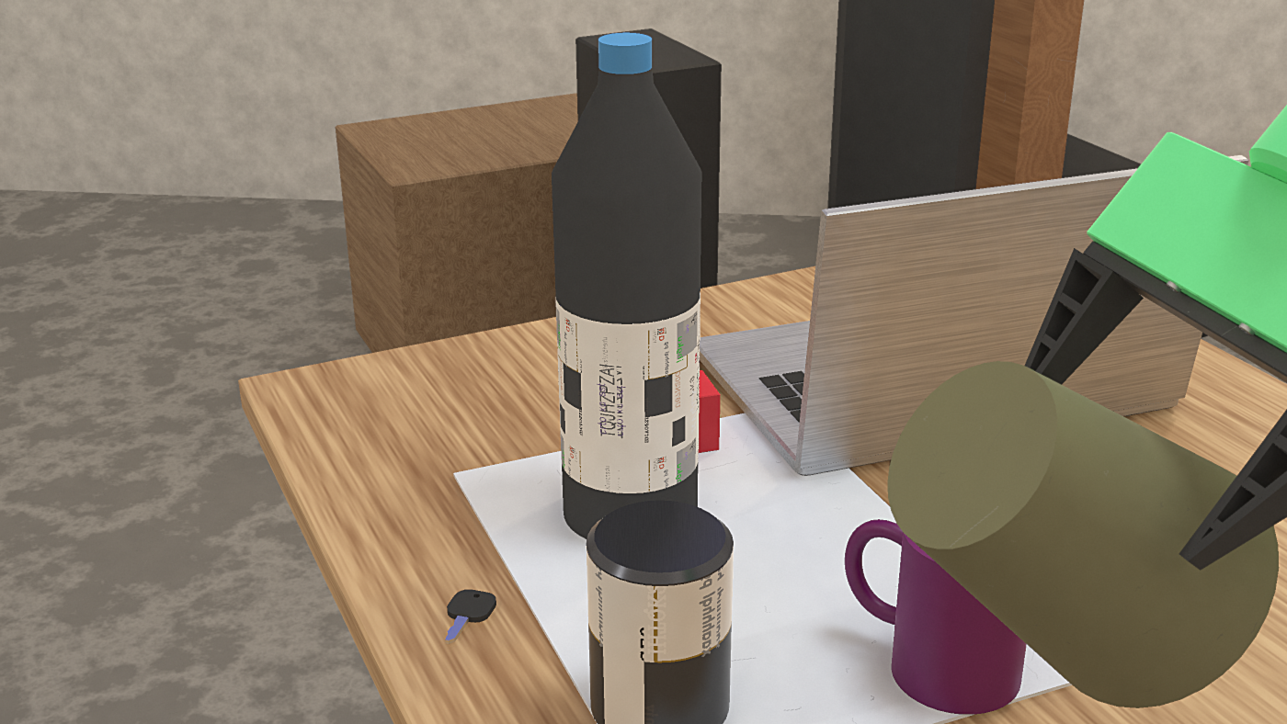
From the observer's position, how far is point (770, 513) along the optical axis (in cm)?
95.6

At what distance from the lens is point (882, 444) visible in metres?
1.003

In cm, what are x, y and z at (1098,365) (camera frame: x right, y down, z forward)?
(32.0, 0.2, 103.1)

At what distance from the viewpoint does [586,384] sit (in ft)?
2.879

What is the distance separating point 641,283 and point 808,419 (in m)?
0.189

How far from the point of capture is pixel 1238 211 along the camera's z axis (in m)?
0.453

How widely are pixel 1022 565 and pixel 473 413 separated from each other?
2.299 feet

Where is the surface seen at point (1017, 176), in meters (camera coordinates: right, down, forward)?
(0.565, -0.280, 2.211)

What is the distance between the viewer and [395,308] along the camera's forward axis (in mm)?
2920

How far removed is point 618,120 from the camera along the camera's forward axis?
81.9 centimetres

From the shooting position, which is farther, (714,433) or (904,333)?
(714,433)

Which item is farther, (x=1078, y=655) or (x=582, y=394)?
(x=582, y=394)

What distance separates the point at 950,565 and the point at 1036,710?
1.260ft

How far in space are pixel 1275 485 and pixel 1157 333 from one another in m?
0.657

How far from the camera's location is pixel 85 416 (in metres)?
2.954

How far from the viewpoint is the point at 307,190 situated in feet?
13.382

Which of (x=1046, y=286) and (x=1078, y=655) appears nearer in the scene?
(x=1078, y=655)
